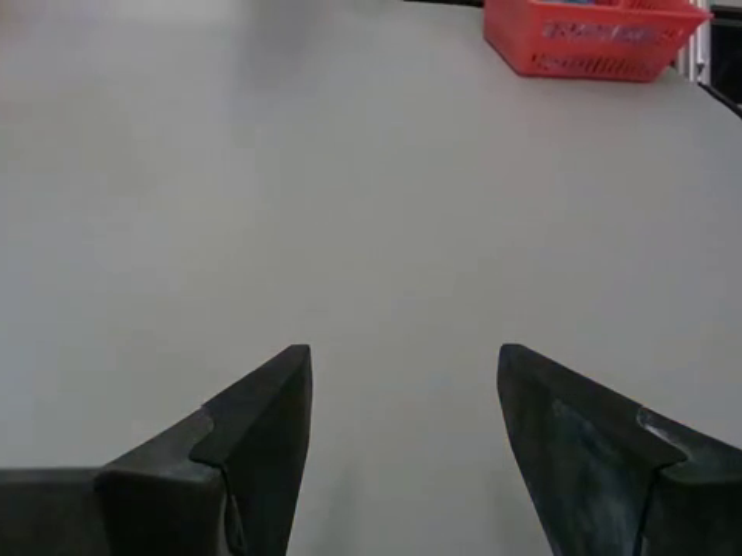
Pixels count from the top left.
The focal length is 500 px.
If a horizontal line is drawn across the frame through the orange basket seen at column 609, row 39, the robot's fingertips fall below it.
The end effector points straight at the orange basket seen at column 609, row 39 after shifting 17.8 cm to the right and 10.1 cm up.
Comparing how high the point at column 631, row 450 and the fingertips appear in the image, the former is lower.
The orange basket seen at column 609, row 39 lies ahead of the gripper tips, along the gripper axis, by 31.9 cm.
